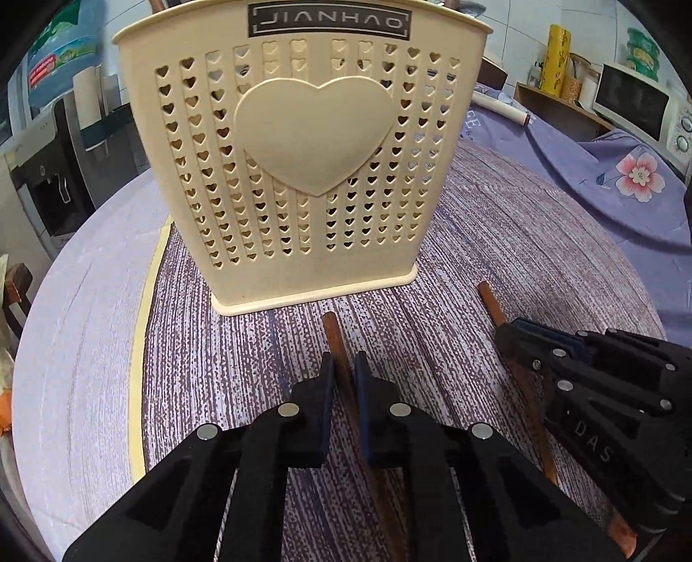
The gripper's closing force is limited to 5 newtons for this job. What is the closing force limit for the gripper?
The gripper's closing force is limited to 5 newtons.
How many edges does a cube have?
A cube has 12 edges.
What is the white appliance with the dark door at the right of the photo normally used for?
Heating food
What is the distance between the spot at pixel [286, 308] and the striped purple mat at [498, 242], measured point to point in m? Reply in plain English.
Straight line: 0.184 meters.
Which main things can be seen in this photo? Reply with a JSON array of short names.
["cream plastic basket", "brown sticks", "striped mat", "black gripper", "microwave", "water bottle", "purple cloth with a flower"]
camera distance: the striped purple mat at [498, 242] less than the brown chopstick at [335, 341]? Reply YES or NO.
NO
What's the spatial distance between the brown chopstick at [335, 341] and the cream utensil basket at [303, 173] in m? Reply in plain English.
About 0.085 meters apart.
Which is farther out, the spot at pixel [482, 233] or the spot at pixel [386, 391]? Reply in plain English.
I'd go with the spot at pixel [482, 233].
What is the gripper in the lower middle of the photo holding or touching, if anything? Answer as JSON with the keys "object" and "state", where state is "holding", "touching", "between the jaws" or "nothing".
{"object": "brown stick", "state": "between the jaws"}
